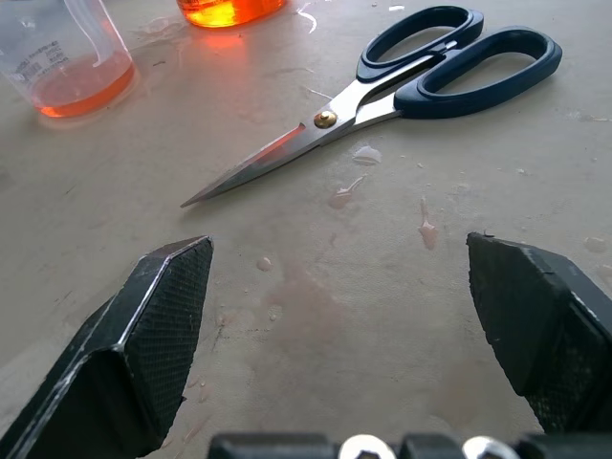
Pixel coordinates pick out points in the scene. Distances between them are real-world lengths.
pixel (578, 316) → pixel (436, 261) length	6.1 cm
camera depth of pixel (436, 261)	12.2 cm
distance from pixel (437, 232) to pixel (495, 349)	5.3 cm
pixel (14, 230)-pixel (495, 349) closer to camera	Pixel (495, 349)
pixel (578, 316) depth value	6.1 cm
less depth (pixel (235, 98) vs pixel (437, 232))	Pixel (437, 232)
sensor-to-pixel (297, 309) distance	12.2 cm
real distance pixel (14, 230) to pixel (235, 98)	12.0 cm
